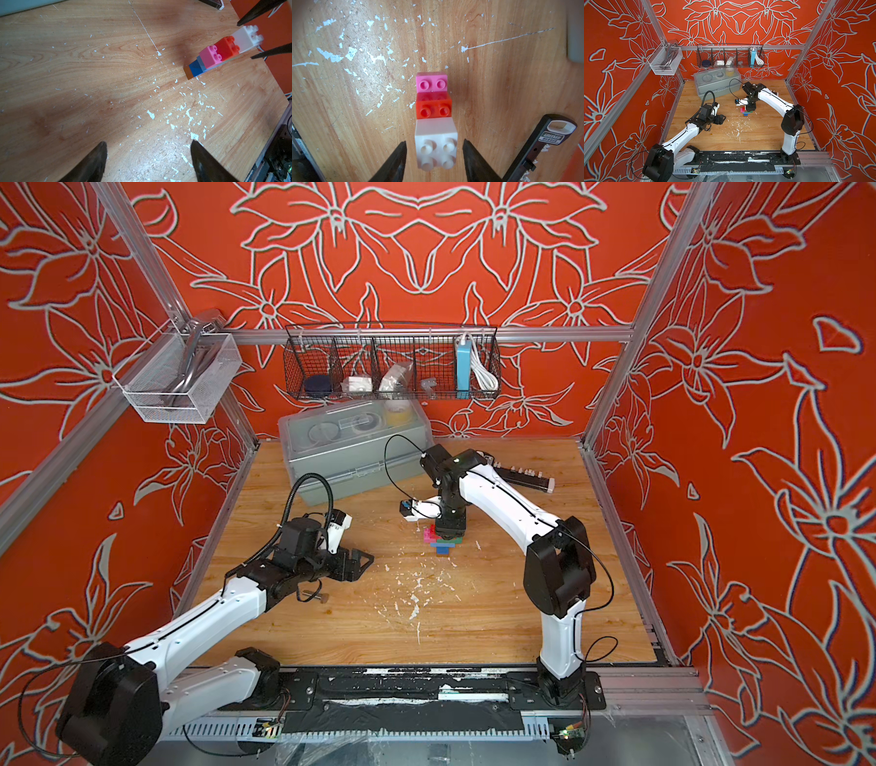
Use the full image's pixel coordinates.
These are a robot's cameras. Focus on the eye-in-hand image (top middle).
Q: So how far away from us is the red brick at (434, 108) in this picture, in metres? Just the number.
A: 0.090
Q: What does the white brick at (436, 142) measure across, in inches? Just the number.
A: 1.2
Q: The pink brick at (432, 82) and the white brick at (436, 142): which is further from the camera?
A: pink brick
